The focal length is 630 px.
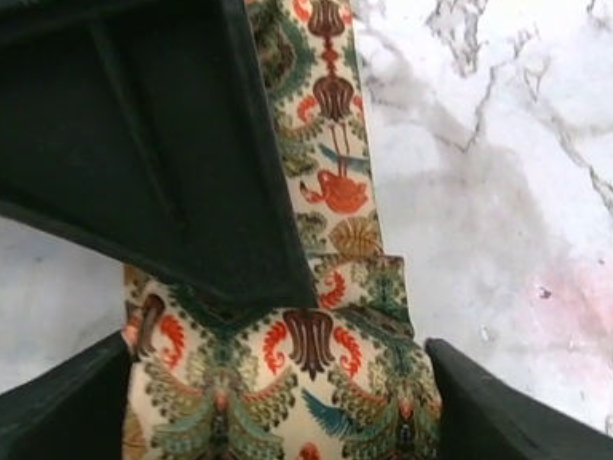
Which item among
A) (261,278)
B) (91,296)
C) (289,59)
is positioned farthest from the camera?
(289,59)

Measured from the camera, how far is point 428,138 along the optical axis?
0.200 metres

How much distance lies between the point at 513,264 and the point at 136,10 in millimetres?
122

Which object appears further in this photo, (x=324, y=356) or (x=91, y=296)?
(x=91, y=296)

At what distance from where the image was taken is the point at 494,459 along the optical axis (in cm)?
7.7

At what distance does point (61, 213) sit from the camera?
0.120 metres

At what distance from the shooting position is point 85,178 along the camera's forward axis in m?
0.119

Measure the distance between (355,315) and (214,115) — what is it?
0.050 m

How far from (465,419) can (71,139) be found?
84 mm

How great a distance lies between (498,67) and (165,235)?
14.2 cm

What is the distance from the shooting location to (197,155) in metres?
0.122

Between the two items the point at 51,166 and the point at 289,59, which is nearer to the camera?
the point at 51,166

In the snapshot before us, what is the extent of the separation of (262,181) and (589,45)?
15.7 centimetres

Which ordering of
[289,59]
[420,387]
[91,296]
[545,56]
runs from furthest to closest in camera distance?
[545,56], [289,59], [91,296], [420,387]

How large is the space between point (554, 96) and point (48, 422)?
186 millimetres

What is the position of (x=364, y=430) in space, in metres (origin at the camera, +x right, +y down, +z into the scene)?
(0.011, 0.038, 0.115)

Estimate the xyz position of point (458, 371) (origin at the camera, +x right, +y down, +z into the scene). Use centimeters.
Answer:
(2.9, 2.7, 11.7)

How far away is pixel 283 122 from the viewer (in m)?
0.188

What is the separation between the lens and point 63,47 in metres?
0.110

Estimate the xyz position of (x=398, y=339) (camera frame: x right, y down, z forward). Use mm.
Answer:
(19, 23, 131)

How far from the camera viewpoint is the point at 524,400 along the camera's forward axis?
10.2cm

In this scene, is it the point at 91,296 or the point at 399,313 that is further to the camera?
the point at 91,296

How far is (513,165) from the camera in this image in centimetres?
19.6
